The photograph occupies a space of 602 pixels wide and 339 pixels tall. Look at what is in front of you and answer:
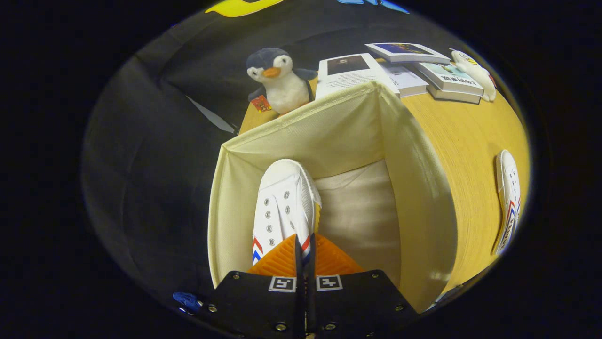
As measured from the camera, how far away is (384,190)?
0.228 meters

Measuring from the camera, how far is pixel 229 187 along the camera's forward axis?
0.175m

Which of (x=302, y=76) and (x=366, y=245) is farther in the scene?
(x=302, y=76)

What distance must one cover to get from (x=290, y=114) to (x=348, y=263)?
0.151m

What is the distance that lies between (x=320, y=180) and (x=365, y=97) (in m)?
0.201

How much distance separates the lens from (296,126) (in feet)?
0.496

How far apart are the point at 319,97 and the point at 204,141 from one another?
0.688 m

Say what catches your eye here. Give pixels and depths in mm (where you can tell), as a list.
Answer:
- plush penguin (278, 80): 275 mm
- wooden table (461, 141)
- small white plush toy (474, 73)
- cream fabric storage box (329, 127): 154 mm
- white shoe (283, 205): 151 mm

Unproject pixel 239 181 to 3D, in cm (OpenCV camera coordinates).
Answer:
(-8.8, 0.8, 19.2)

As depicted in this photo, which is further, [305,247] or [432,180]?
[305,247]

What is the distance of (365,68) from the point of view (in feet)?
0.870

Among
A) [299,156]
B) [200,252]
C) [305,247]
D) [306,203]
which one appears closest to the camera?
[305,247]

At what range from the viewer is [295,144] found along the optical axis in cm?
18.0

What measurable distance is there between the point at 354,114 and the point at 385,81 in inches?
8.09

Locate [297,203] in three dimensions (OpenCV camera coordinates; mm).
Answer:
(-8, 29, 141)

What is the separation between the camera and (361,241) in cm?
22.0

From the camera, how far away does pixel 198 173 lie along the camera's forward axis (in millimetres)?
641

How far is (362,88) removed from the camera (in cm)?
10.8
